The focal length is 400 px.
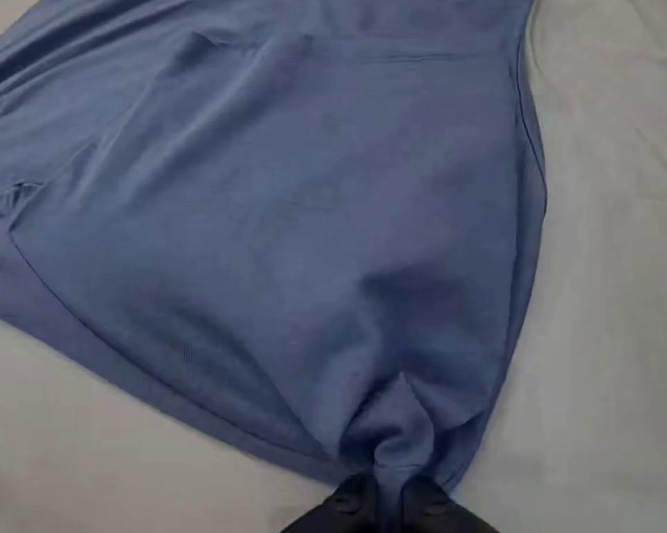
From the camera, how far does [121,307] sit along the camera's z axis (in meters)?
0.157

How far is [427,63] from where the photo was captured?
194 millimetres

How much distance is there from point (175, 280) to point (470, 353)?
11.8 centimetres

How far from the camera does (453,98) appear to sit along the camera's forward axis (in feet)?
0.584

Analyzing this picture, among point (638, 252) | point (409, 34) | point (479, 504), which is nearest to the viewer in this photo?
point (479, 504)

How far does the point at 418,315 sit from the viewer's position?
127mm

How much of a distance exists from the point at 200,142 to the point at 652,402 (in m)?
0.231

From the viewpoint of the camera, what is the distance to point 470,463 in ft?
0.359

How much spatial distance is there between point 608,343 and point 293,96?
0.186m

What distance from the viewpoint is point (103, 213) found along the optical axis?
0.595 feet

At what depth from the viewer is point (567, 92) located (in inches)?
7.30

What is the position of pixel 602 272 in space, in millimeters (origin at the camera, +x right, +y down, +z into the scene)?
(106, 0, 133)

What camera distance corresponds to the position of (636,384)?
0.110m

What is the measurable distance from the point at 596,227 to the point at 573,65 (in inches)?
5.27

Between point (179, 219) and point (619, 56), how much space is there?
30.7 cm

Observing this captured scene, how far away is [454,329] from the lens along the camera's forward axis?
124 millimetres

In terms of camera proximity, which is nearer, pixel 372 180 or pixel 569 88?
pixel 372 180

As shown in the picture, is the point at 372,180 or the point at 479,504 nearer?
the point at 479,504

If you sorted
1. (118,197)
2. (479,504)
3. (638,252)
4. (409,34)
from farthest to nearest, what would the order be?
(409,34)
(118,197)
(638,252)
(479,504)

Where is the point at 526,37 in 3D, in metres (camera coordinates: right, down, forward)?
(0.117, -0.154, 0.210)

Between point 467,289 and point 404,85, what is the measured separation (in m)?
0.117

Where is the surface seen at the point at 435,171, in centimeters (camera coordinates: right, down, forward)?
(4.1, -4.0, 15.6)

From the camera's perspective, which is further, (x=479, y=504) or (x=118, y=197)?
(x=118, y=197)
